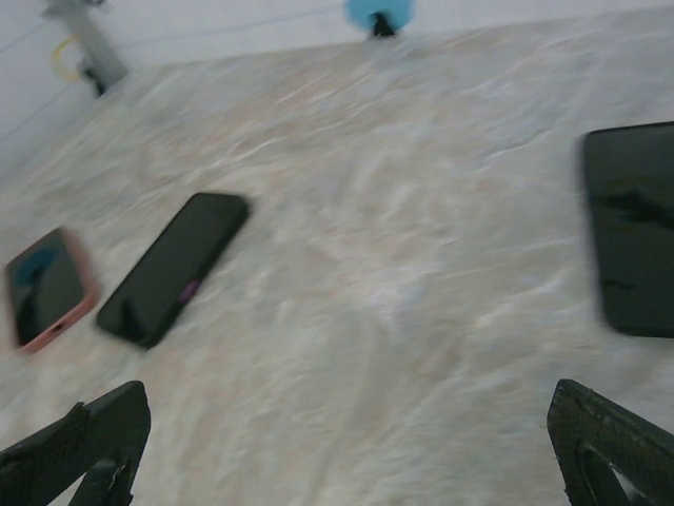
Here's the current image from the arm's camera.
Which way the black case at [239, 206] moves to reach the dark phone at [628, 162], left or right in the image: right.
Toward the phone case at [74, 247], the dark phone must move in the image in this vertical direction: down.
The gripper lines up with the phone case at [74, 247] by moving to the left.
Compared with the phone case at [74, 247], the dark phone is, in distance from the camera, closer.
